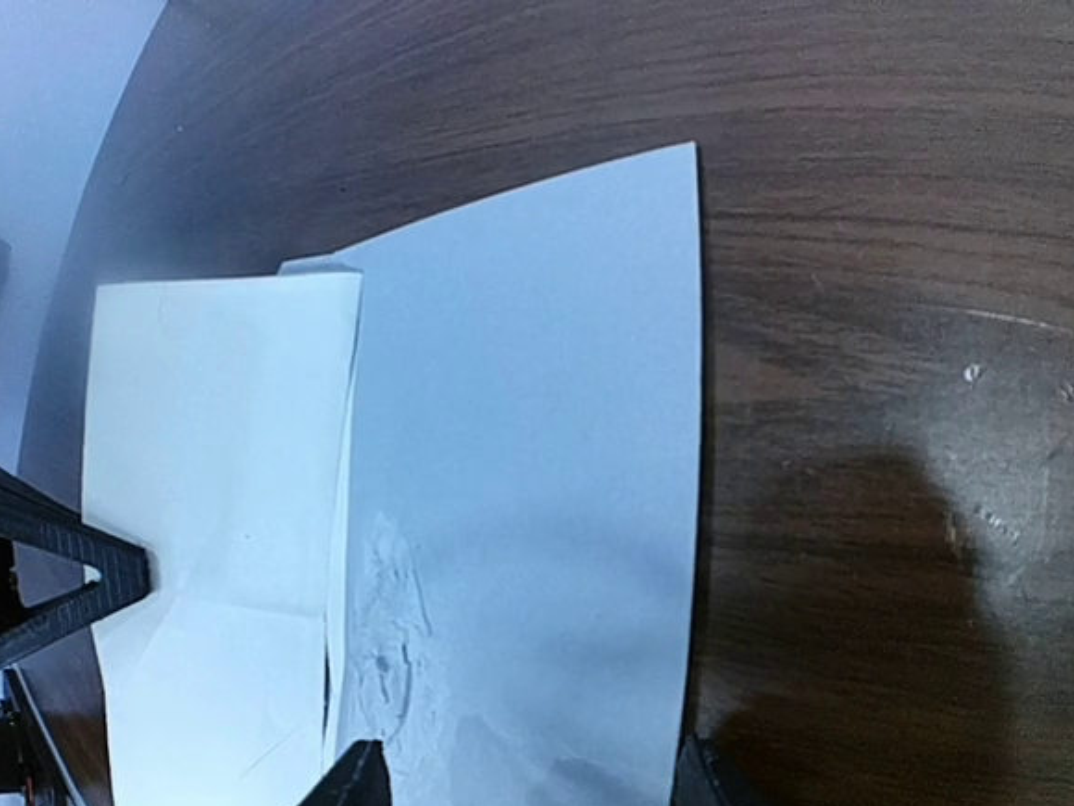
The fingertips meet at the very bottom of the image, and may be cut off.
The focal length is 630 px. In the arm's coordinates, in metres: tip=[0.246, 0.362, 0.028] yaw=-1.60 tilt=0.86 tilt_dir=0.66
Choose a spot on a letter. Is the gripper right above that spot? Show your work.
Letter: pixel (208, 538)
Spot straight below the gripper: (583, 755)
Gap right in the picture ≈ -0.110 m
Gap up in the picture ≈ 0.043 m
Picture right, in the arm's axes = (cos(yaw), sin(yaw)) = (cos(-1.60), sin(-1.60)) = (-0.029, -1.000)
Picture up, in the arm's axes = (-sin(yaw), cos(yaw)) = (1.000, -0.029)
Move = gap right · picture right + gap up · picture up = -0.110 · (-0.029, -1.000) + 0.043 · (1.000, -0.029) = (0.046, 0.109) m
Goal = tip + move = (0.246, 0.362) + (0.046, 0.109) = (0.292, 0.471) m
Distance to move = √(0.046² + 0.109²) = 0.118 m
Lined up (within 0.02 m)? 0.118 ≥ 0.02, so no
